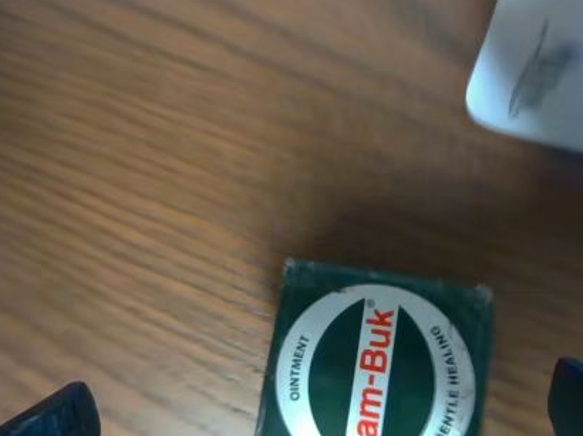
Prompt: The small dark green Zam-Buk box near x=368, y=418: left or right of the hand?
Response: right

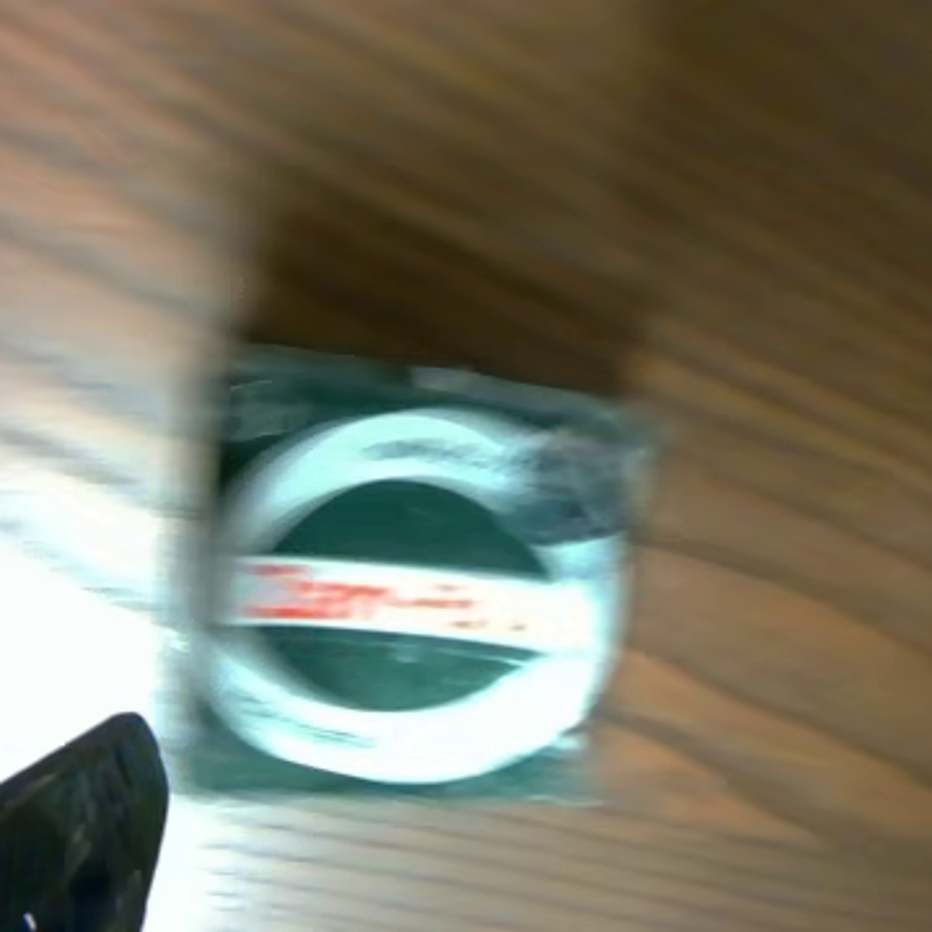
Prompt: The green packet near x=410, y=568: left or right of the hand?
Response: left

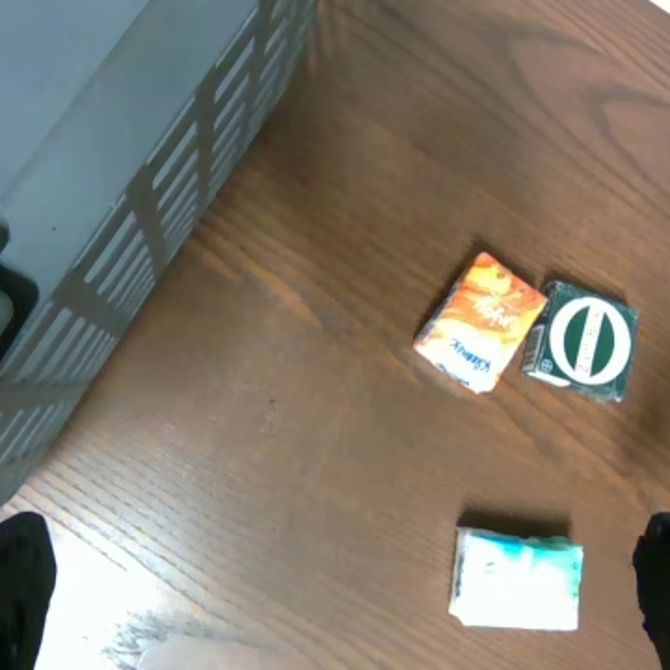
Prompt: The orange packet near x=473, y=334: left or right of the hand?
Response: right

